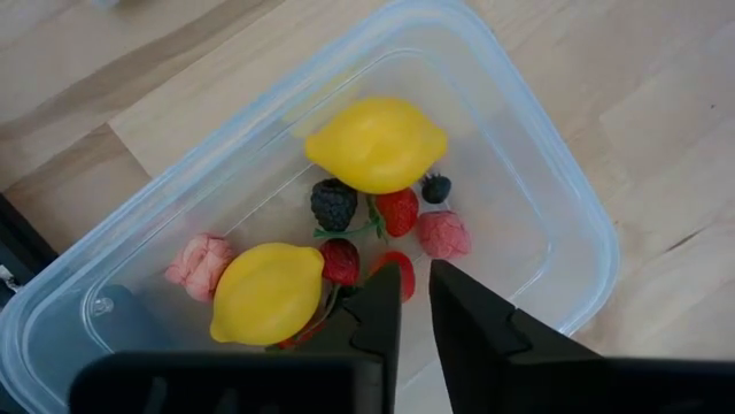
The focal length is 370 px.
To tow the tupperware farther from the red strawberry at 340,271, which way should the robot drag it, left or right?
Options: left | right
left
If the photo is revealed on screen with an upward wipe, which of the dark berry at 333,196 or the red strawberry at 340,271 shows up first?
Options: the dark berry | the red strawberry
the red strawberry
If air were blown at the tupperware from the outside inward toward the photo's middle, which way would the tupperware be pushed, right or left?
Options: left | right
right
